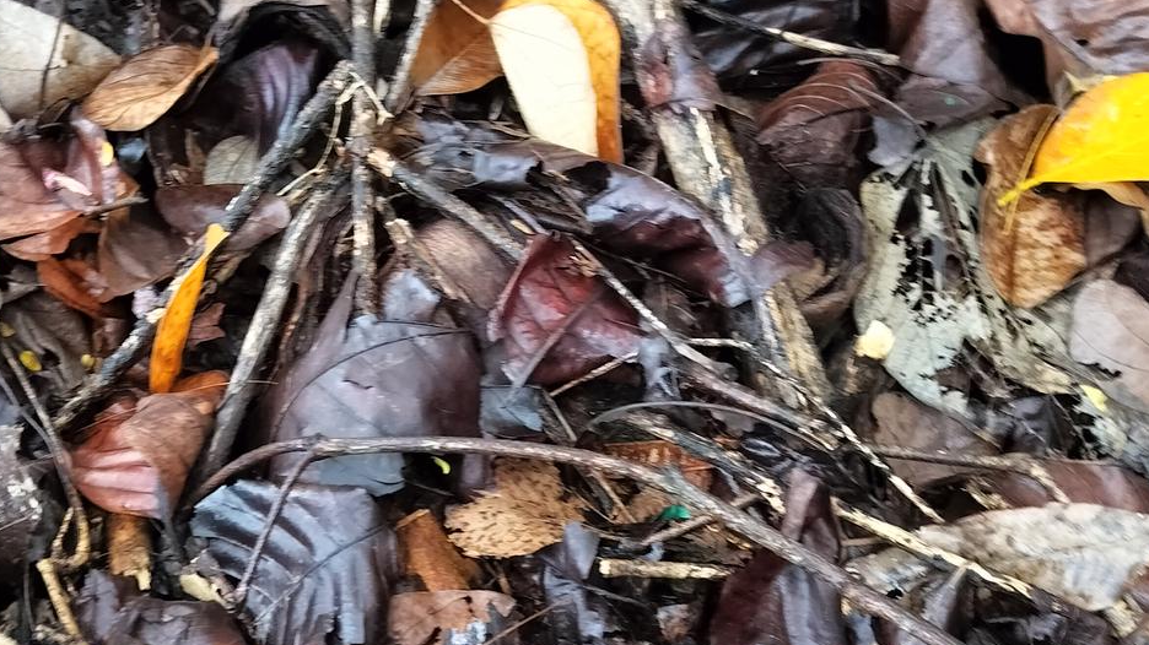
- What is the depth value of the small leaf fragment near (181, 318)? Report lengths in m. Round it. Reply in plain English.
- Roughly 0.49 m.
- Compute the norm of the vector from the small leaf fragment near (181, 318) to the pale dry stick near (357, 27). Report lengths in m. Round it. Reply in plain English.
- I get 0.12 m.
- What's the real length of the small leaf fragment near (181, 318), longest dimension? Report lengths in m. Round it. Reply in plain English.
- around 0.06 m
